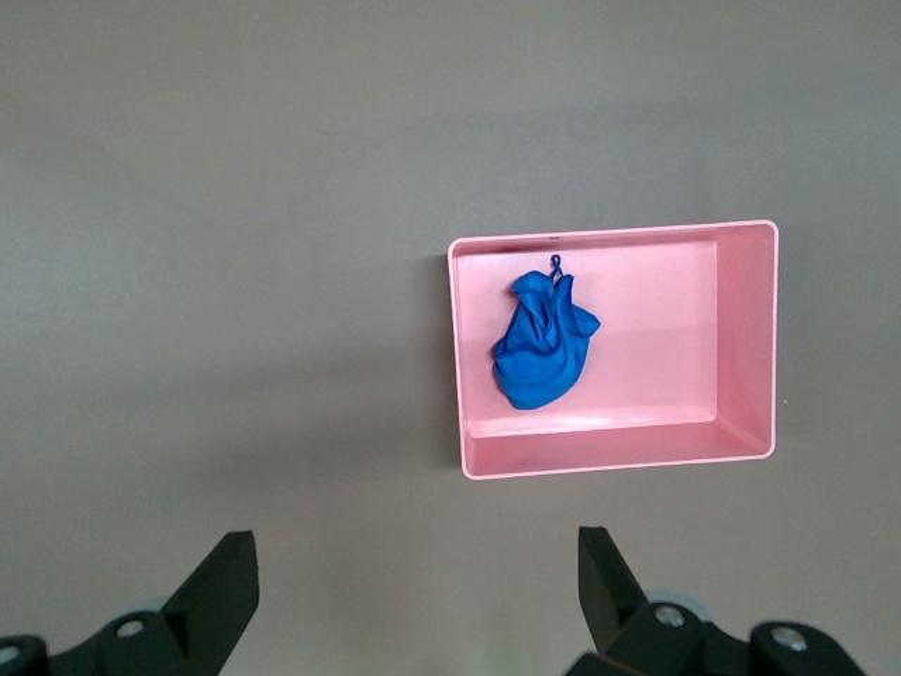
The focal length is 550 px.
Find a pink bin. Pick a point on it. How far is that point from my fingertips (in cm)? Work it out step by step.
Where the fingertips would meet: pixel (418, 538), depth ≈ 16.4 cm
Pink bin: pixel (673, 387), depth ≈ 64.0 cm
Ahead = object depth − fingertip depth = 64.0 − 16.4 = 47.6 cm
Right of the fingertips ≈ 27.0 cm
Down from the fingertips ≈ -0.3 cm
Total distance = √(ahead² + right² + down²) = √(47.6² + 27.0² + (-0.3)²) = 54.7 cm
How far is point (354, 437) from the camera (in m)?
0.64
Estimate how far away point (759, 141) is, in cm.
60.0
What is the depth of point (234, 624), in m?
0.13
